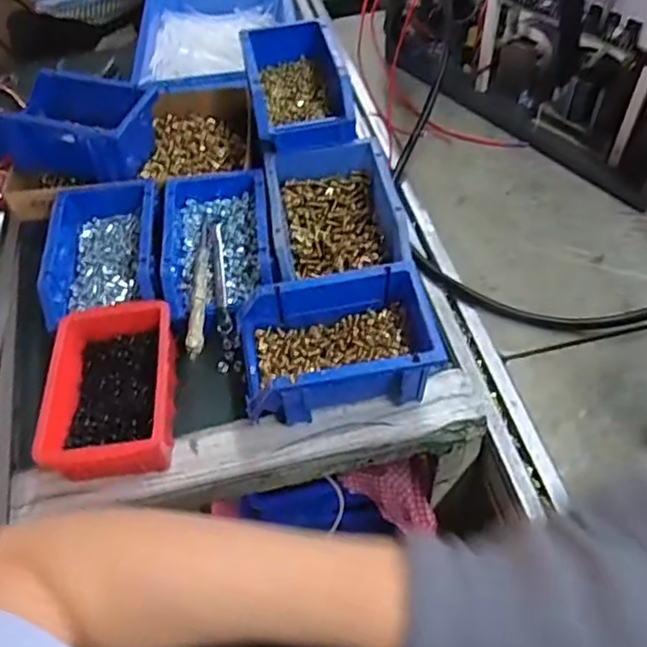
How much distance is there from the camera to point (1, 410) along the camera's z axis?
514 mm

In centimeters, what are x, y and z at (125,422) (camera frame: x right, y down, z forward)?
(-16.7, 8.4, 50.5)

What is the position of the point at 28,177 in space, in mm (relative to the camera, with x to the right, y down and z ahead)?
(-329, -162, 666)

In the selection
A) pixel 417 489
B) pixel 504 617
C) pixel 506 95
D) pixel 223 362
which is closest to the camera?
pixel 504 617

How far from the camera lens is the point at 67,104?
2.255 ft

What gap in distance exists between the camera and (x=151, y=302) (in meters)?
0.53

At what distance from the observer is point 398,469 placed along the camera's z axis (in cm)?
61.5

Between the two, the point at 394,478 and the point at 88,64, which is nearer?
the point at 394,478

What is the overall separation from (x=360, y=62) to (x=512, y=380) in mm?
529

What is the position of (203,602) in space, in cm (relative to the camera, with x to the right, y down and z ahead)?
(-5.6, 13.1, 28.1)

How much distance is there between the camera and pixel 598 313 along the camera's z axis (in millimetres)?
599

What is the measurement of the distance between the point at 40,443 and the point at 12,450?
58mm

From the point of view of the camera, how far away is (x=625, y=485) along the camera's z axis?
0.954 feet

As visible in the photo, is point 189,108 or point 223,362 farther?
point 189,108

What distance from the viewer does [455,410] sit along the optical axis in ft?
1.66

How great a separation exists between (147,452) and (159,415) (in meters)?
0.03

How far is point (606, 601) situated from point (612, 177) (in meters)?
0.58

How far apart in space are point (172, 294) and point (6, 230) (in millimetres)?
258

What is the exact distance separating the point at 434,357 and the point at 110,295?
1.046 ft

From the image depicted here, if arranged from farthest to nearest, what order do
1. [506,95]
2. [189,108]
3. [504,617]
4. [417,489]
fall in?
[506,95] → [189,108] → [417,489] → [504,617]

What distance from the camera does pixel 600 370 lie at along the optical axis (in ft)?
1.84

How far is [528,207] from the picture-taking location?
68.7cm

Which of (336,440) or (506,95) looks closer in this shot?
(336,440)
